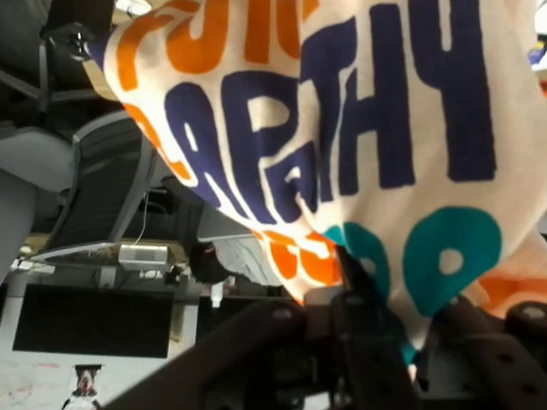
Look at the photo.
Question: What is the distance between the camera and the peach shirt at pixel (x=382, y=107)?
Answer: approx. 13 centimetres

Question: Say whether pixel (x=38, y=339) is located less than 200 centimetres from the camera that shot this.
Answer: no

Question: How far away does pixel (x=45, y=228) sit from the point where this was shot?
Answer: approx. 294 centimetres

